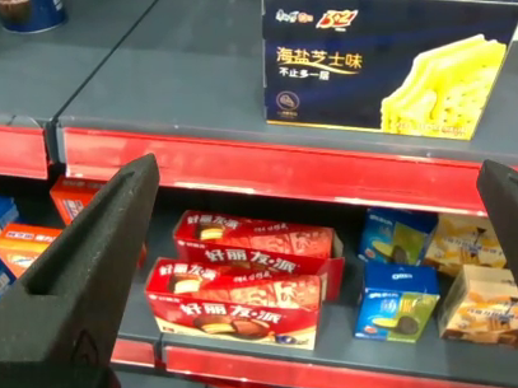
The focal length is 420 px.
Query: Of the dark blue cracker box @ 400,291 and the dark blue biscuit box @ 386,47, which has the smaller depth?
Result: The dark blue biscuit box.
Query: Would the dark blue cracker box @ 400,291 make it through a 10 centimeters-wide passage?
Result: Yes.
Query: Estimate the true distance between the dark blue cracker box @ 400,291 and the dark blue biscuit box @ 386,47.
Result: ~30.8 centimeters.
